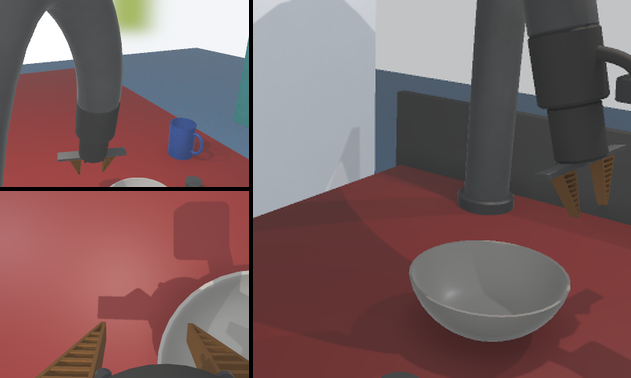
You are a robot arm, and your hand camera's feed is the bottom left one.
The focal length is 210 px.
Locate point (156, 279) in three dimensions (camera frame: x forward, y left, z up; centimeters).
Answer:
(23.8, -3.6, 0.6)

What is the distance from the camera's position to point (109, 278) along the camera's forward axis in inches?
9.55

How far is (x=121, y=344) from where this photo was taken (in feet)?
0.811

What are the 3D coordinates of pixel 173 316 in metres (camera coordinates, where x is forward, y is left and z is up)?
(0.183, -0.042, -0.027)

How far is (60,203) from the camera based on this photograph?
24.1 centimetres

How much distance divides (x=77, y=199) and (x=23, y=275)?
0.111 m

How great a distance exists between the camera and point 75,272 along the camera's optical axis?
0.806 ft

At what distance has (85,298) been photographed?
247 mm

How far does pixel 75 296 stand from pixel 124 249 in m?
0.079

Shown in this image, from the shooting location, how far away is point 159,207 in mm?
231

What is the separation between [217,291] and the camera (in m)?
0.208

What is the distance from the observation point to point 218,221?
0.227m

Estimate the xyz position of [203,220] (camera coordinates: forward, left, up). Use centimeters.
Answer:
(22.8, -8.8, 7.1)

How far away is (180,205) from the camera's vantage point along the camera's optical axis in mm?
229
